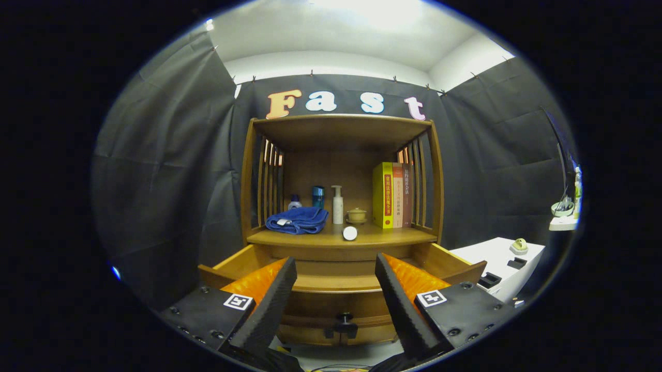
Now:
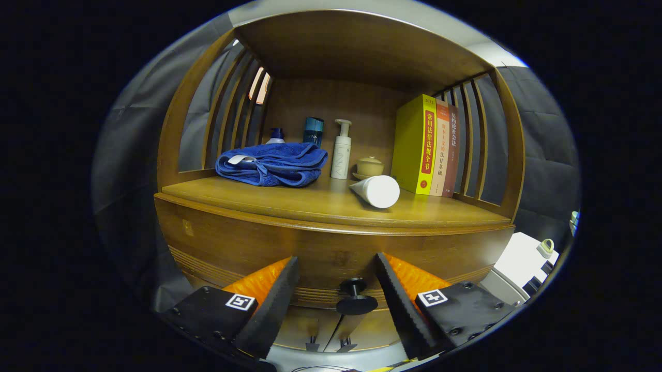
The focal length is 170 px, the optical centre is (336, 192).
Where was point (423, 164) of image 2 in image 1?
[385, 210]
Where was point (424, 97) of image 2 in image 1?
[383, 164]
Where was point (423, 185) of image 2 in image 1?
[387, 223]
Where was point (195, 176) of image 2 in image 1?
[258, 230]
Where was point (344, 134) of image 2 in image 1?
[338, 195]
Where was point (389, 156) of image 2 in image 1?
[370, 203]
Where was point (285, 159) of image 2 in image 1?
[307, 221]
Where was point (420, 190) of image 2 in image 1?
[385, 226]
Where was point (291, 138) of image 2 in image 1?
[304, 199]
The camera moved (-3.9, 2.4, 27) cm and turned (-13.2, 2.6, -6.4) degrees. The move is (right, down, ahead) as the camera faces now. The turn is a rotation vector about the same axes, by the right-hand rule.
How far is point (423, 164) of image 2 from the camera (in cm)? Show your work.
Match in image 1: (385, 210)
Lens distortion: too large to triangulate
Estimated depth ≈ 33.0 cm
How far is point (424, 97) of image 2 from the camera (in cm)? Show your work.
Match in image 1: (383, 164)
Lens distortion: too large to triangulate
Estimated depth ≈ 29.6 cm
